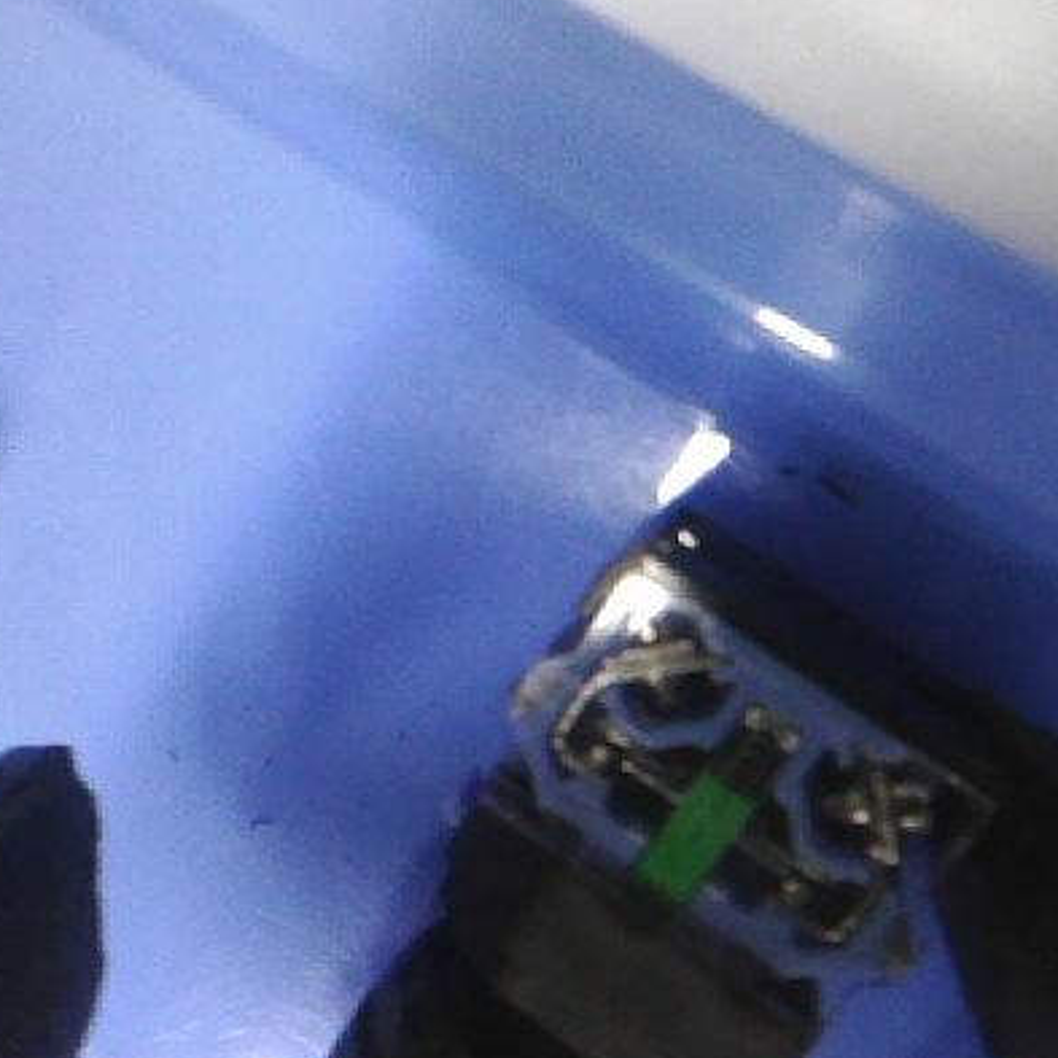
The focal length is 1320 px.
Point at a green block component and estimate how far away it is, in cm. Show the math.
Position in the image: (714, 811)
Opposite edges: (657, 892), (732, 787)
Size in the image = sqrt((732 - 657)^2 + (892 - 787)^2) = 129 px
True size ≈ 1.1 cm
Distance from the camera = focal length * true size / size in the image = 1320 * 1.1 / 129 = 11.3 cm
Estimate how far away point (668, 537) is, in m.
0.11
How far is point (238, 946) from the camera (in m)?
0.15
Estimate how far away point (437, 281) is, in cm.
13.1
